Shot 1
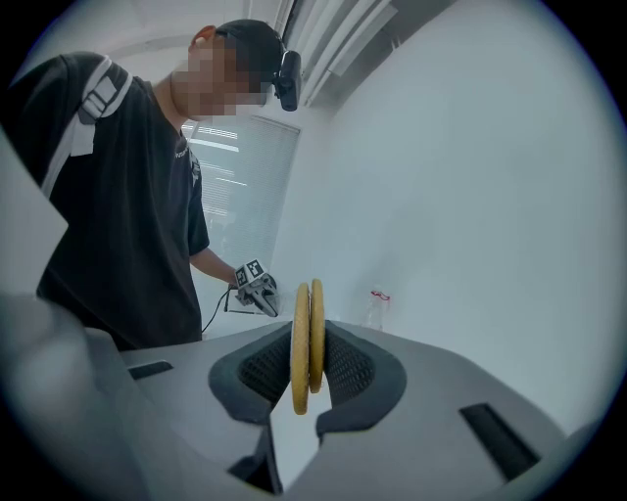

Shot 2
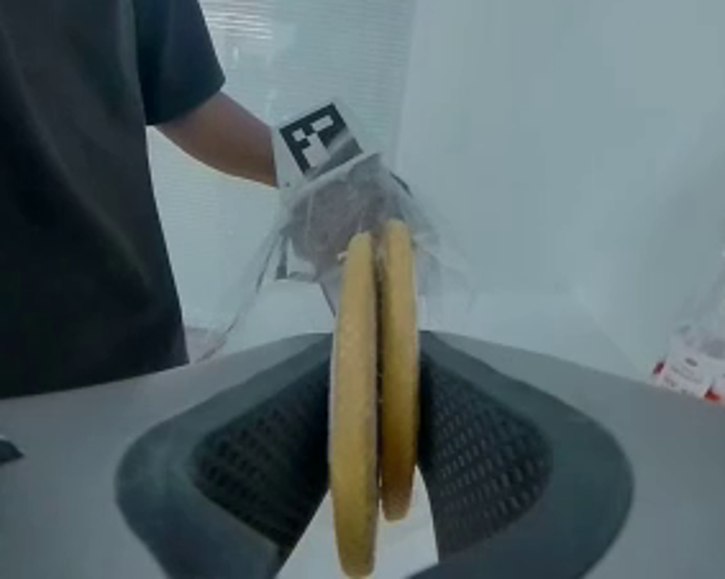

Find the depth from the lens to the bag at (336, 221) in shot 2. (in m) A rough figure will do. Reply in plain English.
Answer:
Along the camera's viewing axis, the bag at (336, 221) in shot 2 is 0.3 m out.
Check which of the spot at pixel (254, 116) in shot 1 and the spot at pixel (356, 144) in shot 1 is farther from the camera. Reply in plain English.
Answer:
Of the spot at pixel (254, 116) in shot 1 and the spot at pixel (356, 144) in shot 1, the one sitting further away is the spot at pixel (254, 116) in shot 1.
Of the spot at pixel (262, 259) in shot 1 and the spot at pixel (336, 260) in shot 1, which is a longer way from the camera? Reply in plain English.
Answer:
Depth comparison of the spot at pixel (262, 259) in shot 1 and the spot at pixel (336, 260) in shot 1: the farther is the spot at pixel (262, 259) in shot 1.
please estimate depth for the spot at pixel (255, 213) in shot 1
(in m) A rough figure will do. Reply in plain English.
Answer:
Relative to the camera, the spot at pixel (255, 213) in shot 1 sits at a depth of 1.4 m.
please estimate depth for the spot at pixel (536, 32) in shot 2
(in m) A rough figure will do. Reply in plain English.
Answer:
The spot at pixel (536, 32) in shot 2 lies at roughly 0.7 m from the camera.
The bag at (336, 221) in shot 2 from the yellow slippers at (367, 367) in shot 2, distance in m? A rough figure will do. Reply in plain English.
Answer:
The distance of the bag at (336, 221) in shot 2 from the yellow slippers at (367, 367) in shot 2 is about 0.2 m.
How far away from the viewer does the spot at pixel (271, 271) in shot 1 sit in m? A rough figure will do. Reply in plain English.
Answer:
The spot at pixel (271, 271) in shot 1 lies at roughly 1.5 m from the camera.
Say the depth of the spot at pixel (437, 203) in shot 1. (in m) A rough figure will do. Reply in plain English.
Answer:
Looking through the camera, the spot at pixel (437, 203) in shot 1 is about 0.4 m away.
